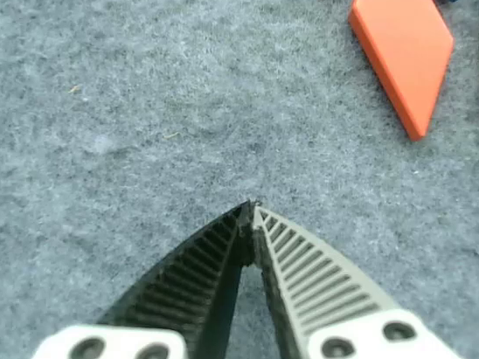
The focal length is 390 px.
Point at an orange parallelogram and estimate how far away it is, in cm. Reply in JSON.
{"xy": [406, 37], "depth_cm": 12.7}
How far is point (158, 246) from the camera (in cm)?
13.5
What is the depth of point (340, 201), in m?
0.13
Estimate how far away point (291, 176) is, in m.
0.13
